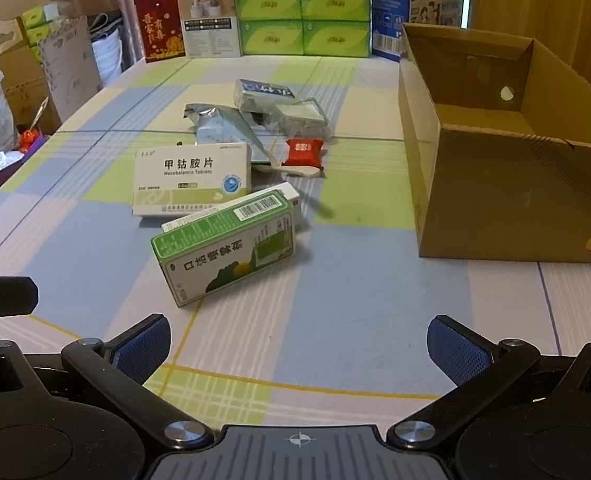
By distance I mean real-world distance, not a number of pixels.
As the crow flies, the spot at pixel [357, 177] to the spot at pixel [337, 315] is 0.19 m.
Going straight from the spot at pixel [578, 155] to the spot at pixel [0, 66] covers 1.55 m.
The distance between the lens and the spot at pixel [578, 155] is 0.24 m.
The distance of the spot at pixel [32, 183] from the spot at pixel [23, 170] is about 0.06 m.
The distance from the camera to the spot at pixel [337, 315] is 0.30 m.
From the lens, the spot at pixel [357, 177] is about 0.43 m away.
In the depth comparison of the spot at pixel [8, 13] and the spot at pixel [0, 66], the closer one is the spot at pixel [0, 66].
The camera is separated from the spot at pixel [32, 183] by 0.47 m.
